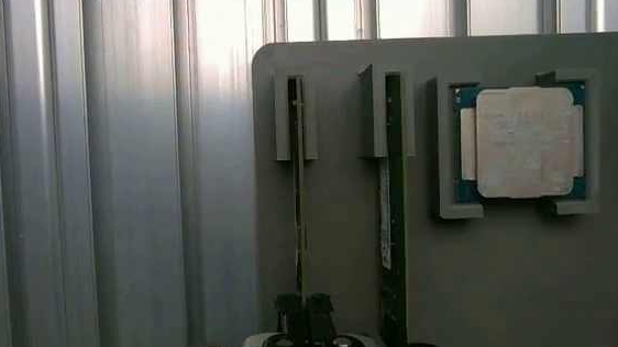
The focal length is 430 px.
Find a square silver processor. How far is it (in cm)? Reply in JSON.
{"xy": [522, 131], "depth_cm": 16.7}
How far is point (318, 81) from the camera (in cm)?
18.1
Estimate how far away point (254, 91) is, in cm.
18.3
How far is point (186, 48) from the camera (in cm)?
18.9
